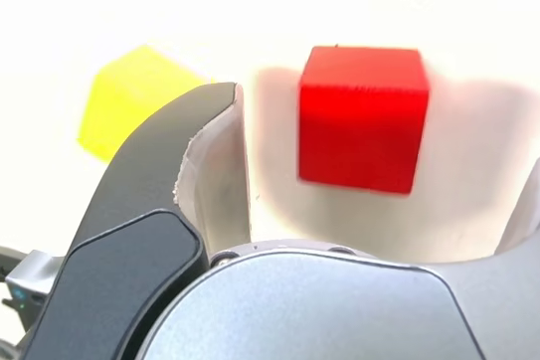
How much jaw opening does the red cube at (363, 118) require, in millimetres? Something like 40 mm.
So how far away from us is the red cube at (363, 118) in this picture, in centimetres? Looks like 13 cm.
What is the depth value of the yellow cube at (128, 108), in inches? The yellow cube at (128, 108) sits about 6 in away.
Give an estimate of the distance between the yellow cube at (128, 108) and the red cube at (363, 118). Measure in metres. About 0.09 m, straight-line.
